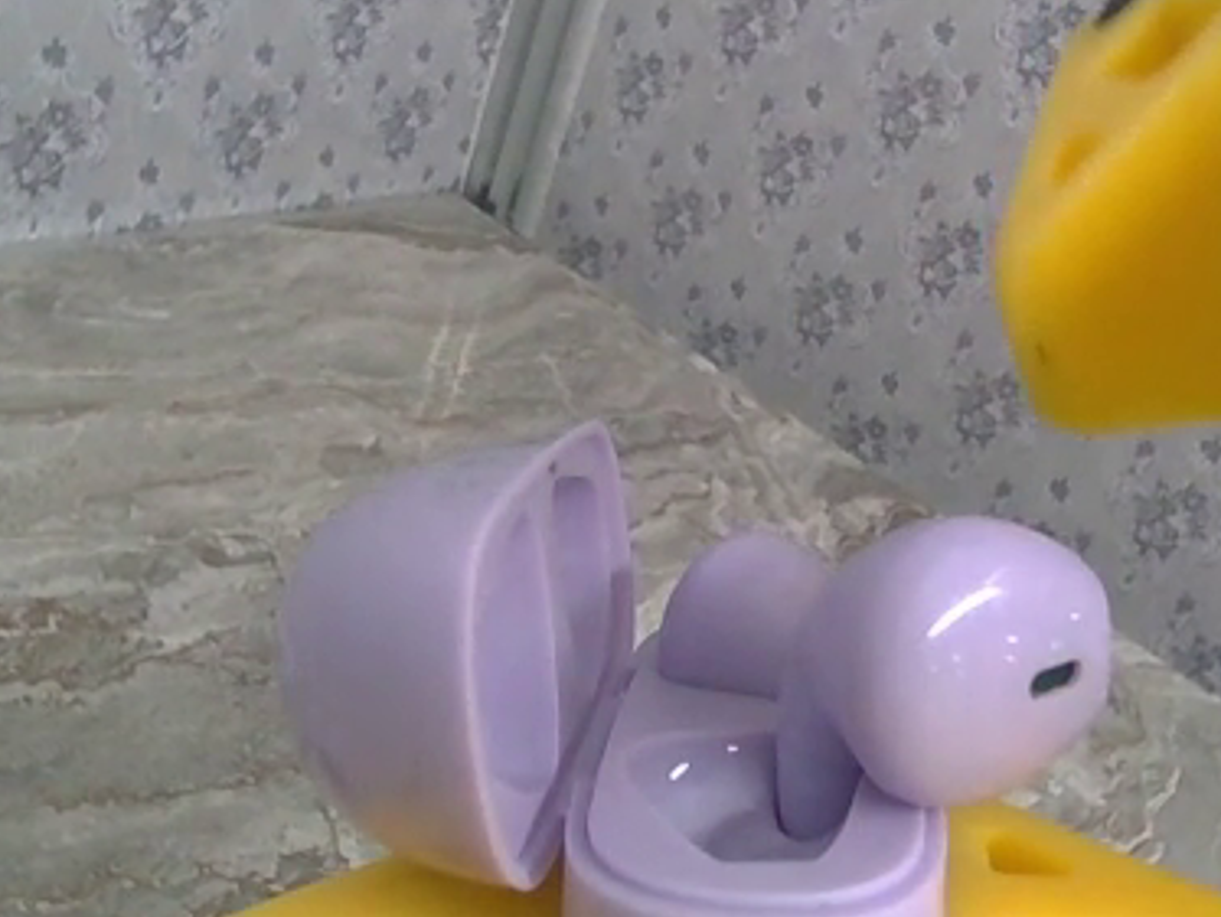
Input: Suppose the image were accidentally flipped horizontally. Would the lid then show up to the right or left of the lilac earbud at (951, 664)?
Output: right
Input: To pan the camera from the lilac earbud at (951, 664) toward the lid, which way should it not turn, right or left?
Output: right
